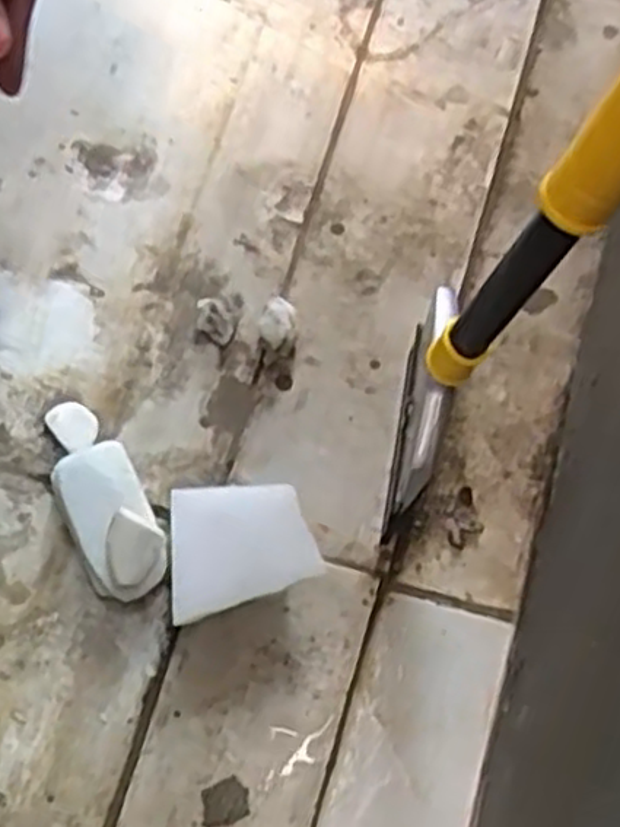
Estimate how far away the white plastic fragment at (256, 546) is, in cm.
44.0
